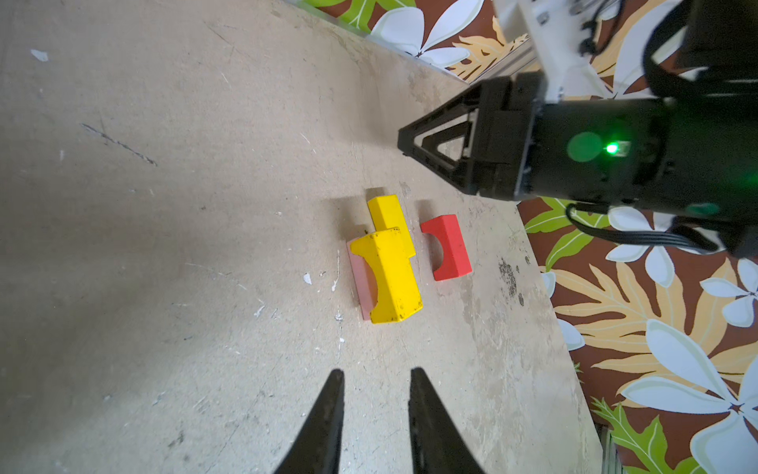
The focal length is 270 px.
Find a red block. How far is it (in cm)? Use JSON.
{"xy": [443, 226], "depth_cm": 27.0}
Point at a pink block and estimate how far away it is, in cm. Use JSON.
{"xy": [364, 279], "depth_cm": 19.8}
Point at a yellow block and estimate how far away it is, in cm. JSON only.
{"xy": [380, 247], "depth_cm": 17.8}
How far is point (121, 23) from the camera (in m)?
0.15
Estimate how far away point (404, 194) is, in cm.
28.9
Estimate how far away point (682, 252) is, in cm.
43.8
